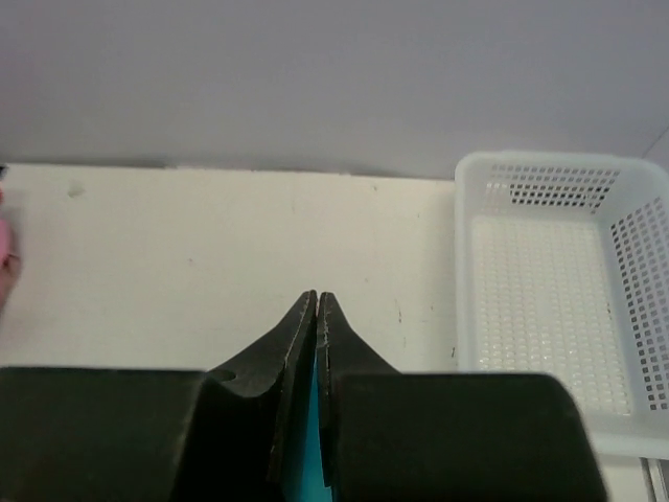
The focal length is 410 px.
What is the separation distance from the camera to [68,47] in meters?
0.50

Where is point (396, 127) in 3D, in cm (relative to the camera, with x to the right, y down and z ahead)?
(8.5, -18.0, 56.5)

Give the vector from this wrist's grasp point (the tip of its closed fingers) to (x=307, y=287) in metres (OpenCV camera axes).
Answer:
(-0.032, 0.026, 0.435)

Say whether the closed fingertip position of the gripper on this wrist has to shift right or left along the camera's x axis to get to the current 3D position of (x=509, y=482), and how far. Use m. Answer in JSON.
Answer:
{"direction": "right", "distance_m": 0.019}

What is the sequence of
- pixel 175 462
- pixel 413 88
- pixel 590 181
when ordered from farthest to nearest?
pixel 590 181
pixel 413 88
pixel 175 462

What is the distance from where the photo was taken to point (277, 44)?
46.3 centimetres

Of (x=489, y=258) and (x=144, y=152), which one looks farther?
(x=144, y=152)

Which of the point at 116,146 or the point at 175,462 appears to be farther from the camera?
the point at 116,146

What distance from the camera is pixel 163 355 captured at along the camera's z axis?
1.823 feet

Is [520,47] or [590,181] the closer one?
[520,47]

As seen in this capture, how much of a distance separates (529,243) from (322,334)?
1.829ft

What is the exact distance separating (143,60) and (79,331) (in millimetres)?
381

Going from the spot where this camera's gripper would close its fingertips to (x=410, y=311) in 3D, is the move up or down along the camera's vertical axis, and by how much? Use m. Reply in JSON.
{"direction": "down", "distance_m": 0.057}

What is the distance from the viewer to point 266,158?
65.7cm

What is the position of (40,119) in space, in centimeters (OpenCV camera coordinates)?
(-45.2, -21.1, 62.1)

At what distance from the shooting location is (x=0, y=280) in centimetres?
60.2

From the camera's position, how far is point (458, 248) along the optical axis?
48.2 centimetres

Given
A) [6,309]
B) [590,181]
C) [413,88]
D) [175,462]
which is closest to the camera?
[175,462]

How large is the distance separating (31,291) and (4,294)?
36mm

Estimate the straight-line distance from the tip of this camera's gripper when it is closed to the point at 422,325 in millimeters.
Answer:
423

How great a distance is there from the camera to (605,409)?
482 millimetres

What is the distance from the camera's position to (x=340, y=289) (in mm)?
579

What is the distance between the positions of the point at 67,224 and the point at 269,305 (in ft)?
1.24

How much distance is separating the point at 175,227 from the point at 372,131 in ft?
1.11

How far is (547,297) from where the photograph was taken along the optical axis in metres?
0.55

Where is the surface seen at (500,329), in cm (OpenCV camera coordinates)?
(21.6, 9.5, 53.3)

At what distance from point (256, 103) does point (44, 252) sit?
41.8 centimetres
